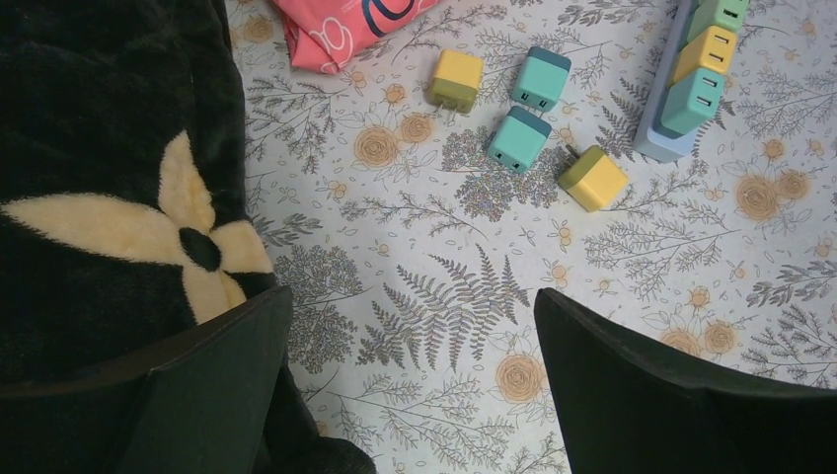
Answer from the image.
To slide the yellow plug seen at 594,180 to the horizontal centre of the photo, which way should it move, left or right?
left
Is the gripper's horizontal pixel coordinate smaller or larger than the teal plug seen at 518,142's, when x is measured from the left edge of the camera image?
smaller
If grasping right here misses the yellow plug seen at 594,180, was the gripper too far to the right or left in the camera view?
left
